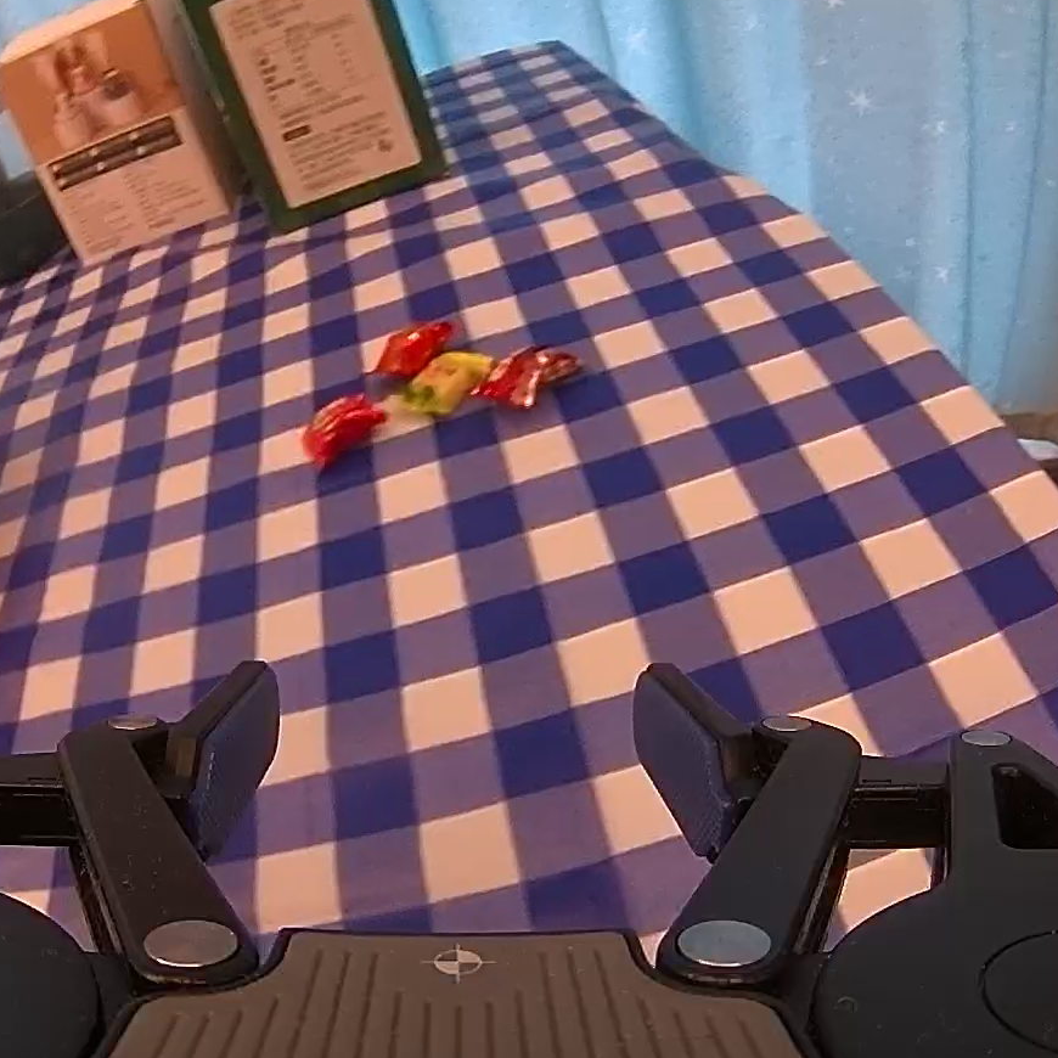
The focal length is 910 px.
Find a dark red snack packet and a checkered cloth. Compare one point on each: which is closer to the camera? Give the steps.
Dark red snack packet: pixel (421, 343), depth: about 43.2 cm
Checkered cloth: pixel (765, 491), depth: about 32.8 cm
Compare the depths: 32.8 < 43.2
Closer to the camera: checkered cloth
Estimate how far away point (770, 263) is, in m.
0.432
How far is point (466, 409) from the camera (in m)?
0.410
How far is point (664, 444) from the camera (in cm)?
36.0
